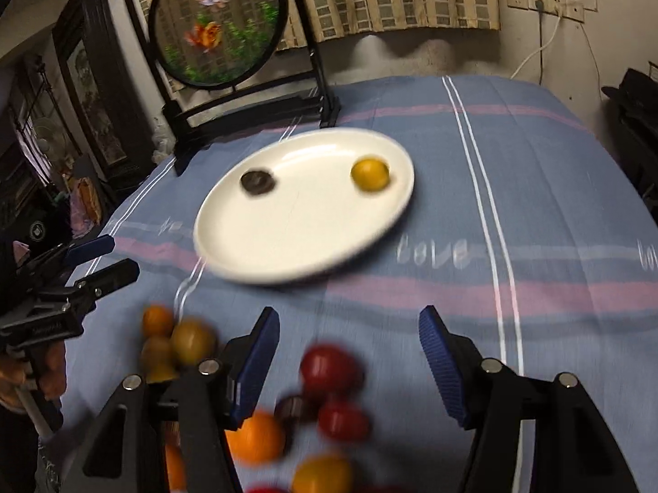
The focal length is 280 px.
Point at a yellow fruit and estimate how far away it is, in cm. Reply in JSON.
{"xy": [370, 174], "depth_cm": 28.3}
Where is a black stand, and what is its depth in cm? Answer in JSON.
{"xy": [218, 22], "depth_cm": 33.7}
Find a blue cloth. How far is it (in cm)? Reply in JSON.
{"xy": [559, 217], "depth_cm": 21.7}
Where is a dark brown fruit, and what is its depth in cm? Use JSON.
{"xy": [258, 181], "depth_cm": 33.8}
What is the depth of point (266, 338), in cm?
9.7
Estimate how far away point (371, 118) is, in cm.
43.1
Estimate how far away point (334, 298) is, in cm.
23.0
